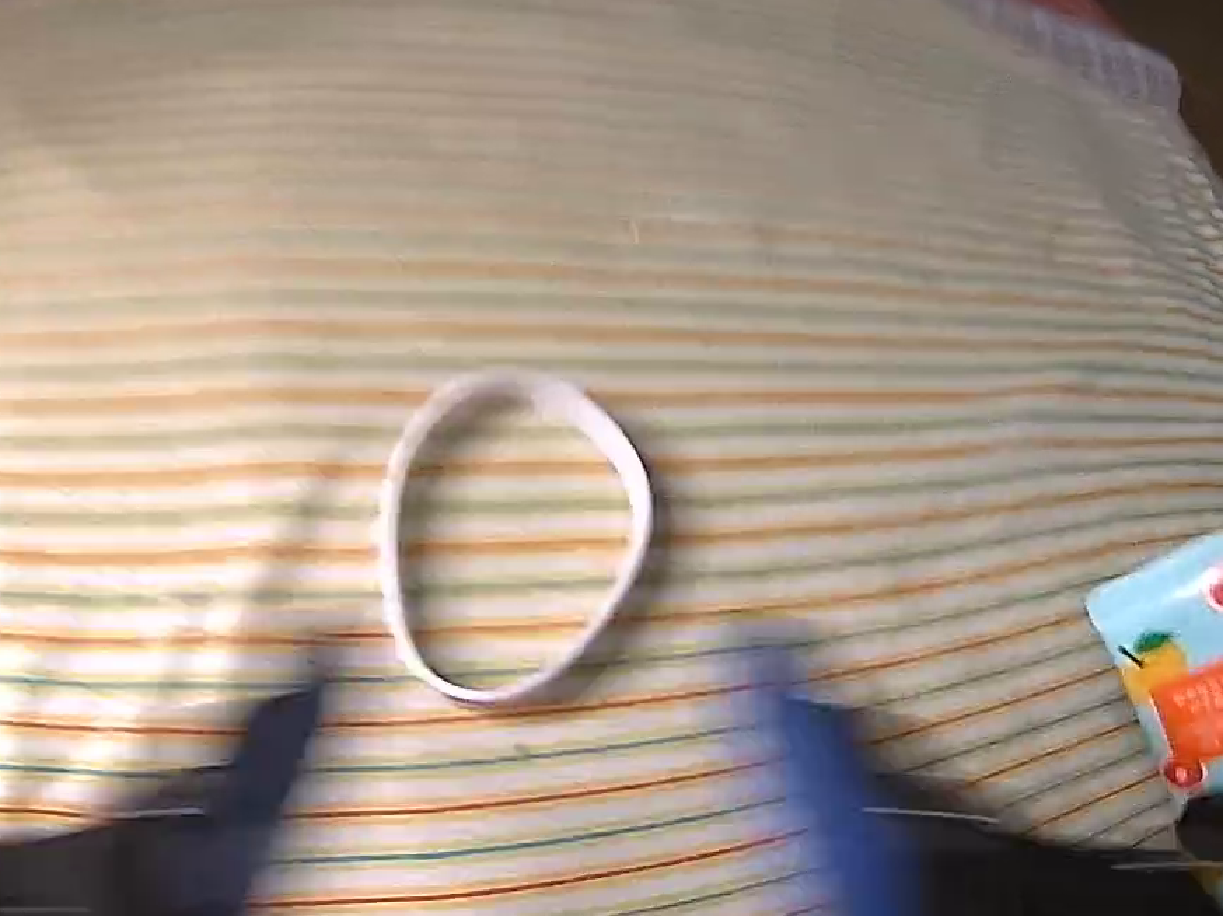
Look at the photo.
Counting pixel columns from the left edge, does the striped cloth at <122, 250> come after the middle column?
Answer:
No.
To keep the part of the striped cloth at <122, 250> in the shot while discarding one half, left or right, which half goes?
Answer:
Right.
